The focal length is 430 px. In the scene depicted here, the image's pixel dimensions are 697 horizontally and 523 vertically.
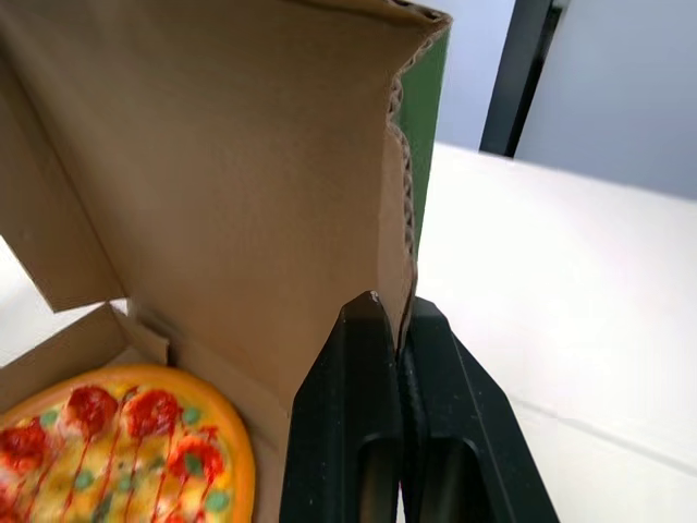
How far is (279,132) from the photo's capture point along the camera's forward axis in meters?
0.114

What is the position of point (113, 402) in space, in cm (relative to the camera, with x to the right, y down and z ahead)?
(-14.0, 8.3, 25.2)

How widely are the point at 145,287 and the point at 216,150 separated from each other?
15.0 centimetres

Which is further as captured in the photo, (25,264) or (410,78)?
(25,264)

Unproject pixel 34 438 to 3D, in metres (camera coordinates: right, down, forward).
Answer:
(-0.177, 0.098, 0.237)

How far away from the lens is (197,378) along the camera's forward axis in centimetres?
27.0

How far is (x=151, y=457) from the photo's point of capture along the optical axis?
233mm

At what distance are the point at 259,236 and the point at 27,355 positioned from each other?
0.702 ft

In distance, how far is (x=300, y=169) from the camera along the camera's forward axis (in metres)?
0.118

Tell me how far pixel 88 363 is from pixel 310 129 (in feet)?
0.880

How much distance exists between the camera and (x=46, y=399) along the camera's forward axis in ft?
0.823

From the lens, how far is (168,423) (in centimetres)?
24.6

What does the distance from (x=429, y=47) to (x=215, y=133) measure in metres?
0.082

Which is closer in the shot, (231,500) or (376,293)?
(376,293)

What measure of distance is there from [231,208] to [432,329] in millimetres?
101

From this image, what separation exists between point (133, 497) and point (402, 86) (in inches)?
9.50

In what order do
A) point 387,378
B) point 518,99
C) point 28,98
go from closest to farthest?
1. point 387,378
2. point 28,98
3. point 518,99

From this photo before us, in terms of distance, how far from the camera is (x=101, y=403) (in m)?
0.250

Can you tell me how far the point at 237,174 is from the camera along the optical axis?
13.8 cm

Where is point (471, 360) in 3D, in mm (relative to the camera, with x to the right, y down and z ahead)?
(20, 16, 70)

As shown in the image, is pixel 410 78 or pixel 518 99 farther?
pixel 518 99

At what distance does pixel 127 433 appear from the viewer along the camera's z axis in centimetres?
24.2

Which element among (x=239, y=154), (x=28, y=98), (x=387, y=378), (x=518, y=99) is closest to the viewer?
(x=387, y=378)
